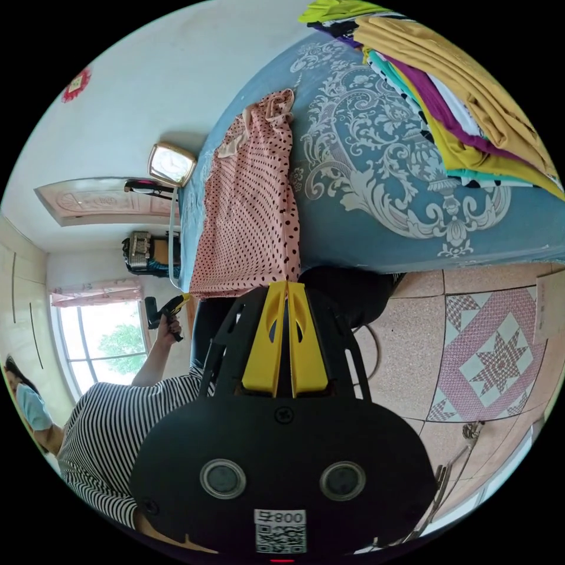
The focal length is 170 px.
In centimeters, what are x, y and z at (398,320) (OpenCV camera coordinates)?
(54.5, 17.3, 65.1)

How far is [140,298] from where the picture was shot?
283.3 cm

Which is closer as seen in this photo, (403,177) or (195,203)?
(403,177)

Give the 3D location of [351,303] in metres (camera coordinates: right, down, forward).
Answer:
(0.132, 0.040, 0.300)

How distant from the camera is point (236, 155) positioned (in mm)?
496

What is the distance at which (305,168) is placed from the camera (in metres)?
0.291

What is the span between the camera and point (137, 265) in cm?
224.2

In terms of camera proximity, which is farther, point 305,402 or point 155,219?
point 155,219

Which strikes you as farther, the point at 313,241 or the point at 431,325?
the point at 431,325

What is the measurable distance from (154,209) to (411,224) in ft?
9.603

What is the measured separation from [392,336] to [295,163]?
81.2 centimetres

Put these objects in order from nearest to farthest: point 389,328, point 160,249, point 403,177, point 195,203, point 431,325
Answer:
1. point 403,177
2. point 431,325
3. point 389,328
4. point 195,203
5. point 160,249

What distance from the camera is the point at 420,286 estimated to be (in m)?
0.570

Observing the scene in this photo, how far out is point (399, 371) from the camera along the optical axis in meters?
0.627

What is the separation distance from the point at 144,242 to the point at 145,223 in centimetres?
37.9

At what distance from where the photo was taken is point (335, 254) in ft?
0.899

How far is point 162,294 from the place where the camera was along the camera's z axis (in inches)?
124.08

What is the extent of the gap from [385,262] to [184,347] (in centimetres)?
423.8

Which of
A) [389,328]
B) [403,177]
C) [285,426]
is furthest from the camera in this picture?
[389,328]

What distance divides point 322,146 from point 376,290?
344 mm

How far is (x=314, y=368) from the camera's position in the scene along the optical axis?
0.210 feet

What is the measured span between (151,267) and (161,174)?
2.082 m

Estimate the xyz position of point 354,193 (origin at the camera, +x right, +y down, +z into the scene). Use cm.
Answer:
(10.8, -13.5, 21.7)
